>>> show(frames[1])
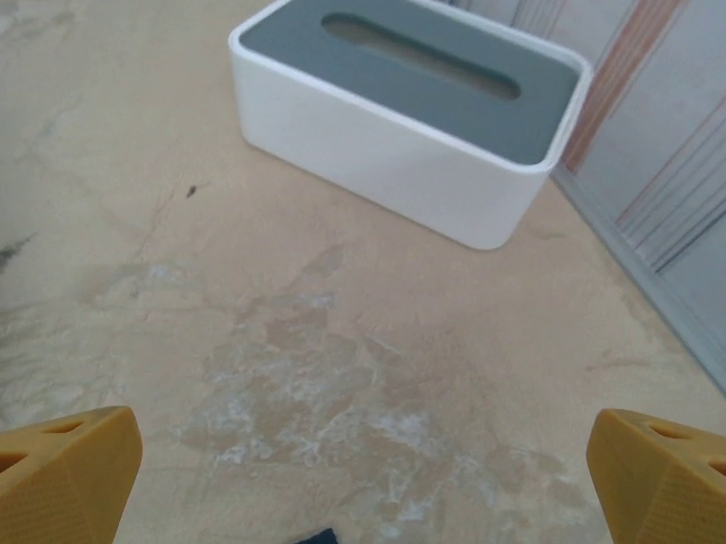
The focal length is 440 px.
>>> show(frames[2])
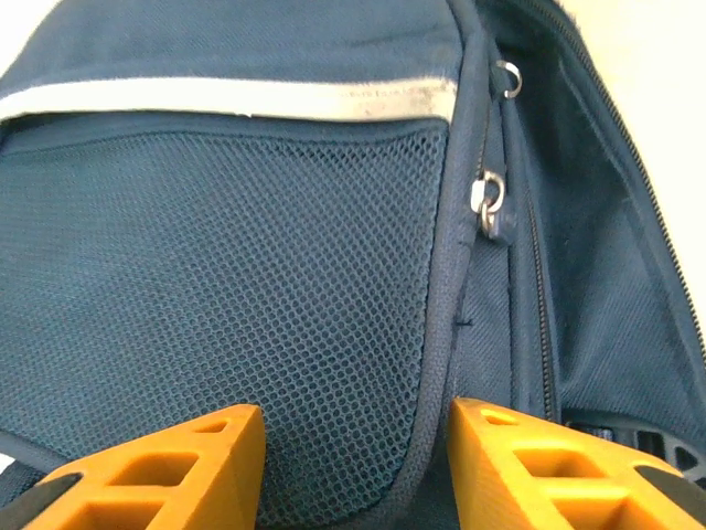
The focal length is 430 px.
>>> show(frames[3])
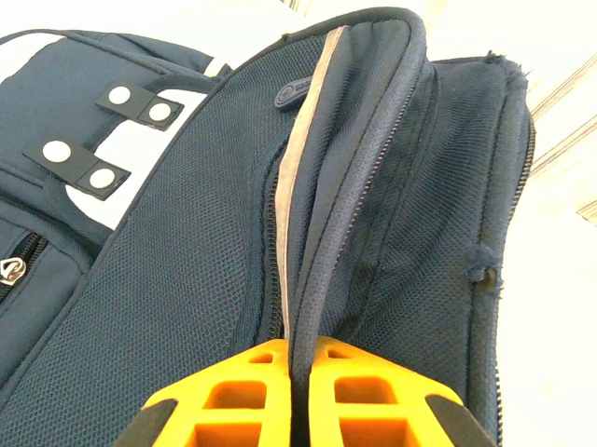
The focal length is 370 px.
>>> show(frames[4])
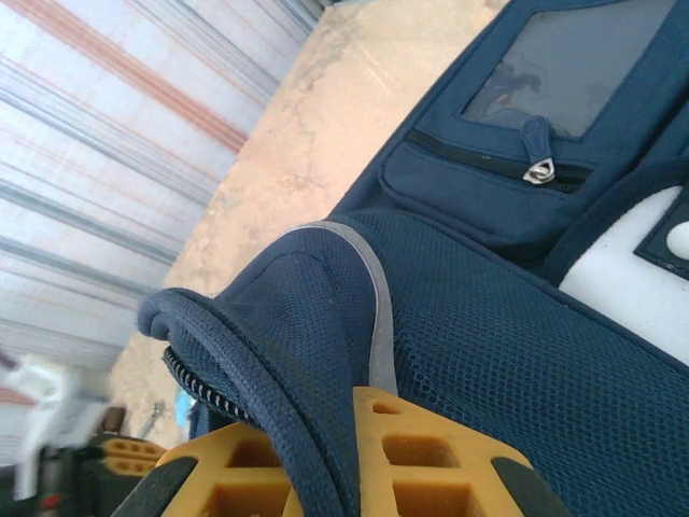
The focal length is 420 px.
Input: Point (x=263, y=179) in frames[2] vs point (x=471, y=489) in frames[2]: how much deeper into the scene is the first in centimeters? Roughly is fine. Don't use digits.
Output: Four centimetres.
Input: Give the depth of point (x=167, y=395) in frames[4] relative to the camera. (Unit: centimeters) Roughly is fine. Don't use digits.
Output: Fifty-two centimetres.
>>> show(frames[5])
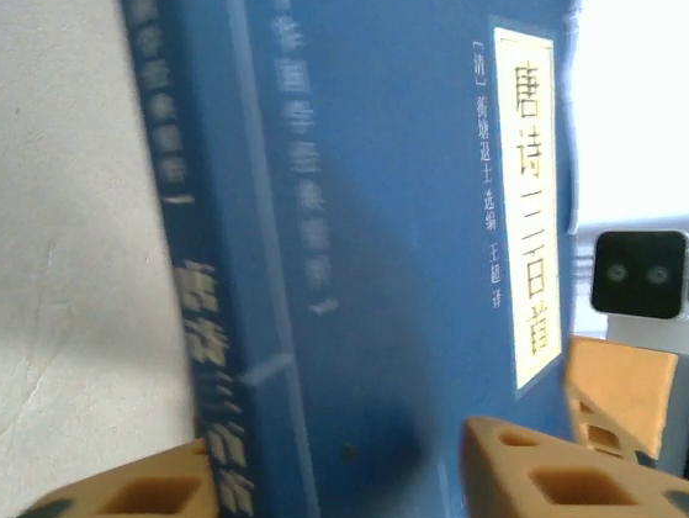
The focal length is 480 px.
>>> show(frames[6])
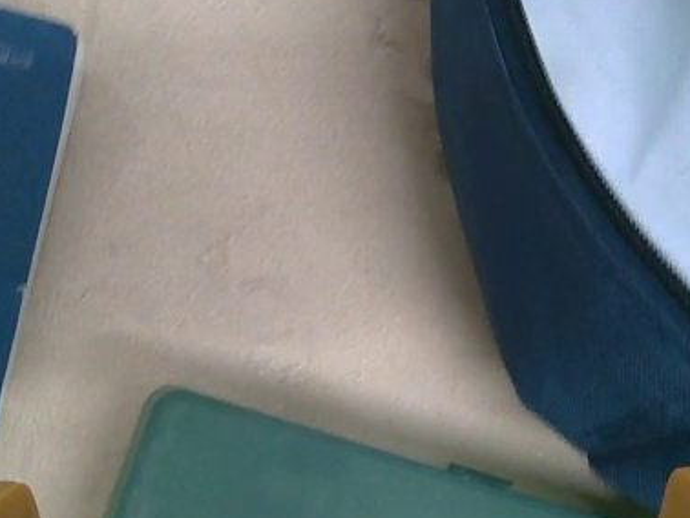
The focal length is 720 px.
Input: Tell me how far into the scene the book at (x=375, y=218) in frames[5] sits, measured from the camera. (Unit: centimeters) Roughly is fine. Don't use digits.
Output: Eight centimetres.
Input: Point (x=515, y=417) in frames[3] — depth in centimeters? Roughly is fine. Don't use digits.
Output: Thirty-three centimetres.
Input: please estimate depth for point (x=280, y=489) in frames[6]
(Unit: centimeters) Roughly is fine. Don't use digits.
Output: Seventeen centimetres.
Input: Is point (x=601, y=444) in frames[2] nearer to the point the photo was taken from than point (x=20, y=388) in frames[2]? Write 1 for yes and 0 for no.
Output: 1
